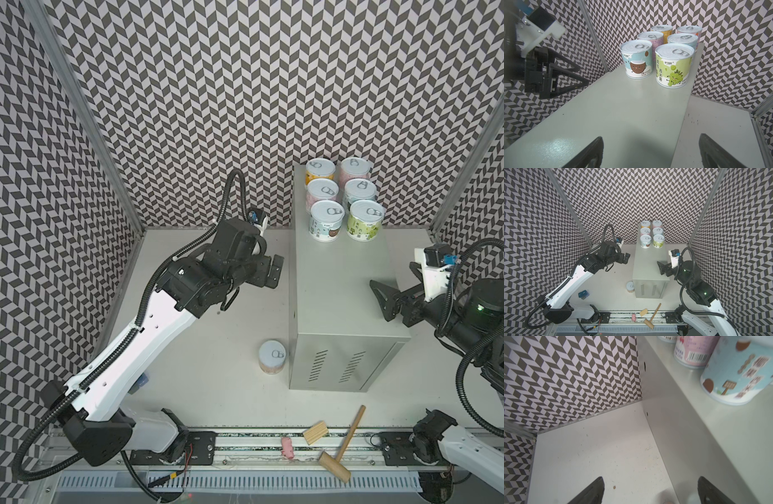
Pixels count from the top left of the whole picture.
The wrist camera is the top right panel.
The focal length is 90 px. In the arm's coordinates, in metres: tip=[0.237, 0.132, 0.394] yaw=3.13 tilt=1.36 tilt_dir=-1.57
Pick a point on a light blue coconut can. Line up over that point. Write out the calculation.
Light blue coconut can: at (638, 61)
Spot straight below the gripper: (645, 153)
Offset right in the picture: about -0.012 m
Offset up in the picture: about 0.155 m
Picture right, in the arm's axes = (cos(yaw), sin(yaw)) = (cos(3.13), sin(3.13)) = (-1.000, 0.012)
Picture up, in the arm's axes = (-sin(yaw), cos(yaw)) = (-0.012, -1.000)
Move = offset right * picture right + offset up * picture up = -0.012 * (-1.000, 0.012) + 0.155 * (-0.012, -1.000) = (0.010, -0.155) m
New position = tip + move = (0.237, 0.132) + (0.010, -0.155) = (0.247, -0.023) m
Distance to move = sqrt(0.010^2 + (-0.155)^2) = 0.155 m
Lined up already (within 0.02 m)? 0.155 >= 0.02, so no
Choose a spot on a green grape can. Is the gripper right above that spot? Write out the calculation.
Green grape can: at (673, 67)
Spot straight below the gripper: (645, 153)
Offset right in the picture: about 0.056 m
Offset up in the picture: about 0.112 m
Picture right, in the arm's axes = (cos(yaw), sin(yaw)) = (cos(3.13), sin(3.13)) = (-1.000, 0.012)
Picture up, in the arm's axes = (-sin(yaw), cos(yaw)) = (-0.012, -1.000)
Move = offset right * picture right + offset up * picture up = 0.056 * (-1.000, 0.012) + 0.112 * (-0.012, -1.000) = (-0.057, -0.111) m
New position = tip + move = (0.237, 0.132) + (-0.057, -0.111) = (0.180, 0.021) m
Distance to move = sqrt((-0.057)^2 + (-0.111)^2) = 0.125 m
Lined up (within 0.02 m)? 0.125 >= 0.02, so no
